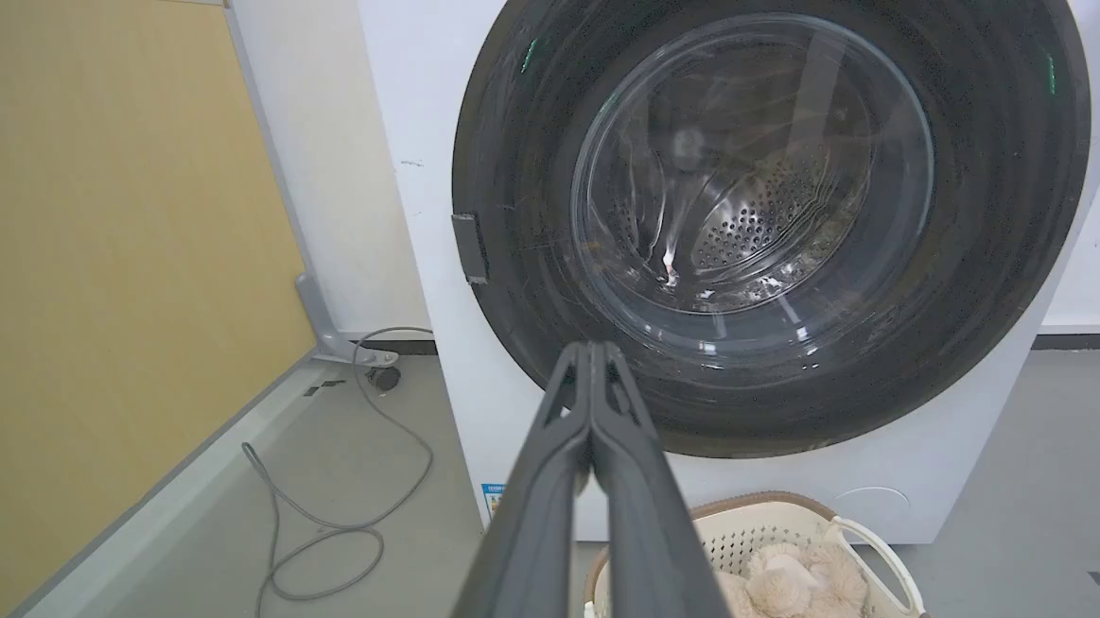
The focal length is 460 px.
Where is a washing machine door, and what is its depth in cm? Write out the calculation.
Location: (994, 235)
Endpoints: (456, 229), (1068, 229)
Span in pixels = 1068 - 456 = 612 px
Actual span ~ 48.4 cm
Distance from the camera = focal length * actual span / span in pixels = 460 * 48.4 / 612 = 36.4 cm
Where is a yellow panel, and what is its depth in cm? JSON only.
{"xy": [124, 266], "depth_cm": 64.2}
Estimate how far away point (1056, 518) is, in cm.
64.0
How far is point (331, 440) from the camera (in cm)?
89.6
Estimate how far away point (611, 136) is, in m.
0.395
